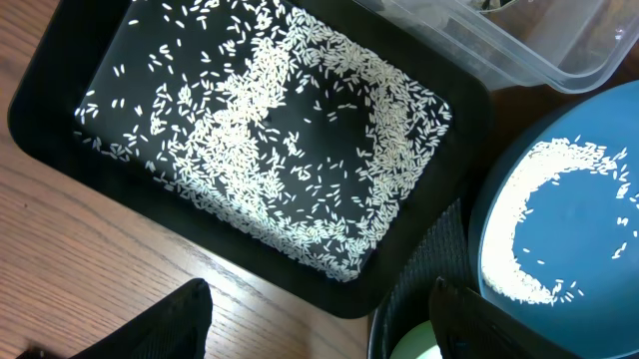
sideways offset the large blue bowl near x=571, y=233 vs gripper
A. right by 20.4cm
B. left by 20.4cm
A
how far is the shallow black tray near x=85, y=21 off the gripper centerline, left or right?
A. right by 15.7cm
B. left by 15.7cm
B
In the gripper frame, what's the up/down move from the current aim to the shallow black tray?
A. down by 7.3cm
B. up by 7.3cm
B
What is the forward (approach-axis) distance from the jaw tips to the large blue bowl?
A. 14.6cm
B. 9.5cm
A
Quick check: fingertips to the shallow black tray, along the approach axis, how far?
A. 8.1cm
B. 69.9cm
C. 16.6cm
D. 34.0cm
C
